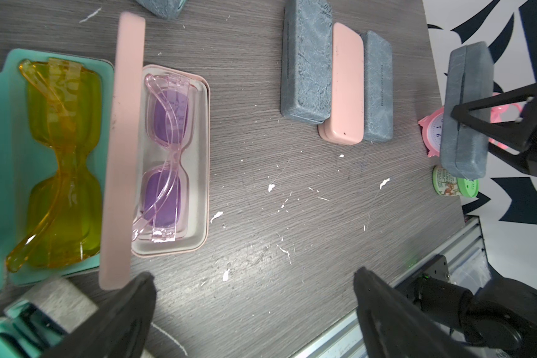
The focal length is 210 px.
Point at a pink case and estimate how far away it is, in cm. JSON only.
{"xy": [342, 128], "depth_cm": 29.2}
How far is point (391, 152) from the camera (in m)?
0.39
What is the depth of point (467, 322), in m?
0.30
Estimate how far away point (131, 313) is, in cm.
7.9
